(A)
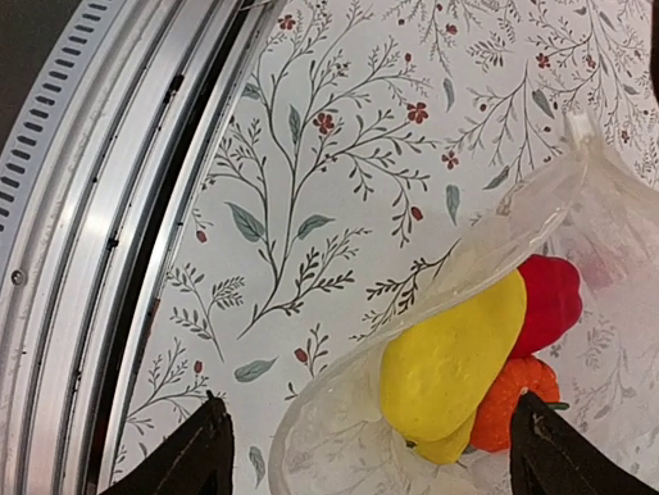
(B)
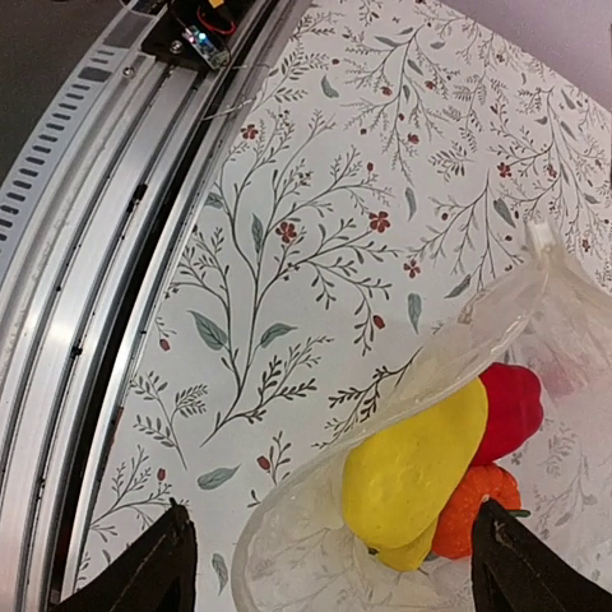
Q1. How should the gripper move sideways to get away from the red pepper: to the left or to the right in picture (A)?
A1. left

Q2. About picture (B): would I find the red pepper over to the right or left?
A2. right

